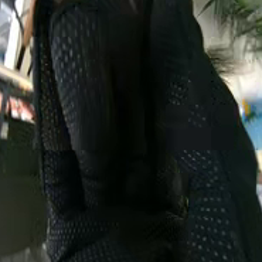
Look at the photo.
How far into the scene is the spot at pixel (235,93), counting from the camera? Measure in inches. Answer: approx. 7.0in
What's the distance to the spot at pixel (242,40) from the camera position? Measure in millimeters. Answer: approx. 138mm
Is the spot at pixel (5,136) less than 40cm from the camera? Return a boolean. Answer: false
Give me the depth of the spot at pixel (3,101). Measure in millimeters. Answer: approx. 585mm
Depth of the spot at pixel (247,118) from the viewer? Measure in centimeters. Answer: approx. 17.7cm
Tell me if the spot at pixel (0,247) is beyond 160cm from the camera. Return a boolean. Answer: false
